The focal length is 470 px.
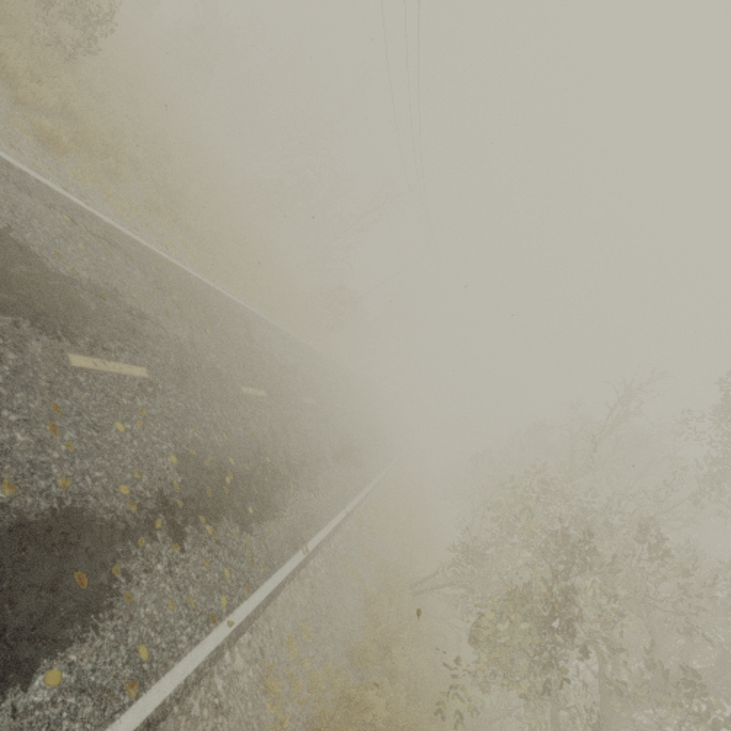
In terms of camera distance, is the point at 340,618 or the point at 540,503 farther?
the point at 540,503

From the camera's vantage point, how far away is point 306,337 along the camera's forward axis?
23.1 metres

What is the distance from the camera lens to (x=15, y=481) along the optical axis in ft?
13.0

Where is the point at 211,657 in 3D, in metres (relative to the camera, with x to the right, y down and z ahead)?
(-1.75, 3.32, 5.32)

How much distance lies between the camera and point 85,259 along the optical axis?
7.04 m

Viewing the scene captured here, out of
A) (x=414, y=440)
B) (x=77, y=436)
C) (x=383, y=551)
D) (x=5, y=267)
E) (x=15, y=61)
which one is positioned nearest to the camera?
(x=77, y=436)

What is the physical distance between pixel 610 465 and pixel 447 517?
719 inches

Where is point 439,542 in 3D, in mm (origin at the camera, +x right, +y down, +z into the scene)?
(4557, 11035, 29351)

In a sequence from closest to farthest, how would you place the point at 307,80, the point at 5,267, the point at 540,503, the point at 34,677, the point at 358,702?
the point at 34,677 < the point at 5,267 < the point at 358,702 < the point at 540,503 < the point at 307,80

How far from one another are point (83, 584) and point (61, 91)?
34.7ft

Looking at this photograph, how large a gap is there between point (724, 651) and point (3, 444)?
15.5 metres

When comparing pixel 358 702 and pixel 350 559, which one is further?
pixel 350 559

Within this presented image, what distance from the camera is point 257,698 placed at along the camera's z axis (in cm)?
587

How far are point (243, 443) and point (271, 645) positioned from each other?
3.48m

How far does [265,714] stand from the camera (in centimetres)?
587

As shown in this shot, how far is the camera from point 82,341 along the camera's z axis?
5840 millimetres

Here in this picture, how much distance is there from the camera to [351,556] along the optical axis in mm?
12255

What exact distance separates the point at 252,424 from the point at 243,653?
15.1 feet

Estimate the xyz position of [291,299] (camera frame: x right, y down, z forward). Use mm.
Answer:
(-3870, -3467, 24252)

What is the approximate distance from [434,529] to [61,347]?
26.6 meters

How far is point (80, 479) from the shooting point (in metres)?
4.67

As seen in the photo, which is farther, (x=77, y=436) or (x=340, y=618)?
(x=340, y=618)

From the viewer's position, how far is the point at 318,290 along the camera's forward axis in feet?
95.9
